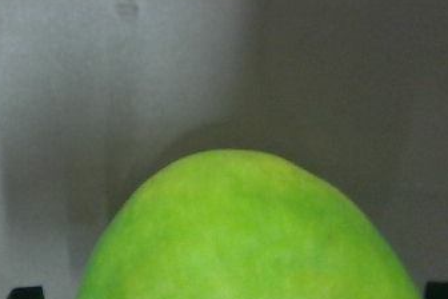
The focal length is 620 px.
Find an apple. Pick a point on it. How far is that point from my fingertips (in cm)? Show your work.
Where the fingertips would meet: pixel (230, 297), depth ≈ 16.0 cm
Apple: pixel (239, 279), depth ≈ 12.8 cm
Forward = object depth - fingertip depth = 12.8 - 16.0 = -3.2 cm
Right of the fingertips ≈ -0.1 cm
Down from the fingertips ≈ -1.5 cm
Distance = √(forward² + right² + down²) = √((-3.2)² + (-0.1)² + (-1.5)²) = 3.5 cm
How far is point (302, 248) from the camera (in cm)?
13.3
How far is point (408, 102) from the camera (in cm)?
16.1
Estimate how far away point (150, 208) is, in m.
0.146
